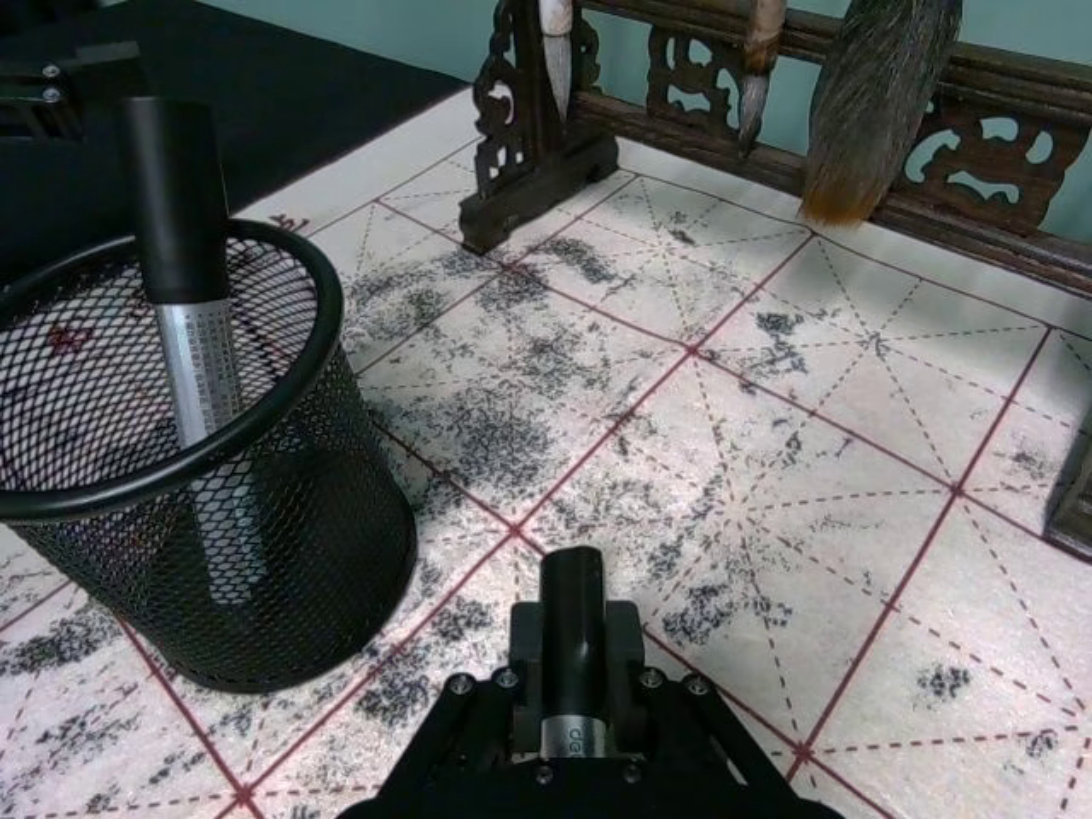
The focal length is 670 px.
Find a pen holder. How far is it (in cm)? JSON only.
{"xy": [123, 507], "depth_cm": 11.7}
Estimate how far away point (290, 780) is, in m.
0.169
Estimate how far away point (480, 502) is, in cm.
22.2
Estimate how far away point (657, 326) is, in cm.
27.0
